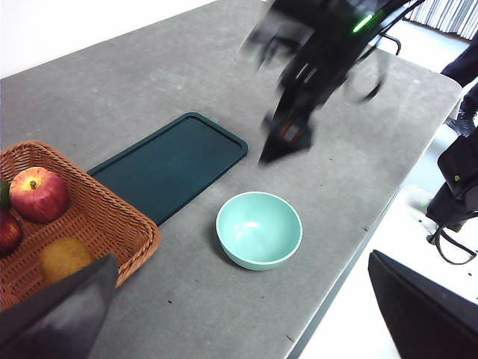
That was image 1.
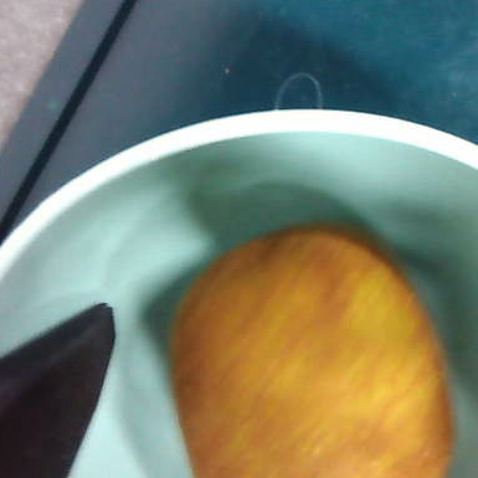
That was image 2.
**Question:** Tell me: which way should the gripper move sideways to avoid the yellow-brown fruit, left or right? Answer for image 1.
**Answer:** right

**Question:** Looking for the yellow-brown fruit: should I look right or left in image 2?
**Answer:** right

